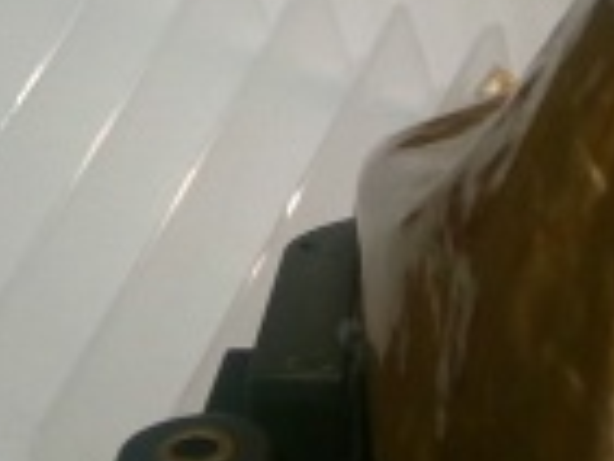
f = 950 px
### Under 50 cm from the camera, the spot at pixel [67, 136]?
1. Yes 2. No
1

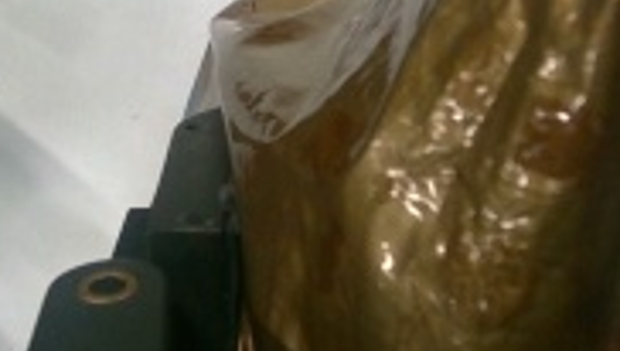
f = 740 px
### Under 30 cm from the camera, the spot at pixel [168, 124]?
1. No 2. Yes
2

